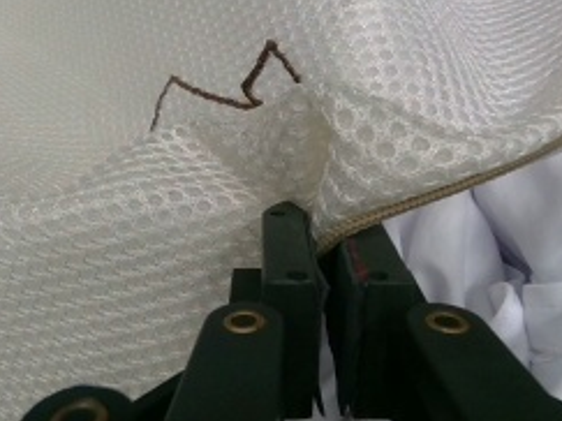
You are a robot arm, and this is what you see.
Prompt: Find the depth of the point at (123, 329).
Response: About 118 millimeters

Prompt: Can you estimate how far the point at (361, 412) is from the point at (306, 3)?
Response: About 112 millimeters

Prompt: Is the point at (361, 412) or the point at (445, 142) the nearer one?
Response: The point at (361, 412)

